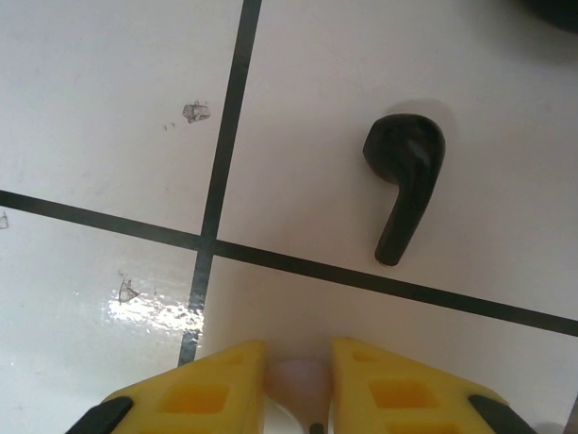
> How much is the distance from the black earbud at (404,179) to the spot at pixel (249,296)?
4.6 cm
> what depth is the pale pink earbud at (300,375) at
9.2 cm
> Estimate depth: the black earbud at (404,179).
7.6 cm
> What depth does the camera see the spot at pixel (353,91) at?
8.3 cm
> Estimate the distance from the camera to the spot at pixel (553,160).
8.3 cm
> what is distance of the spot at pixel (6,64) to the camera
8.6 cm
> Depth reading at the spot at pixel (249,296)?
9.2 cm
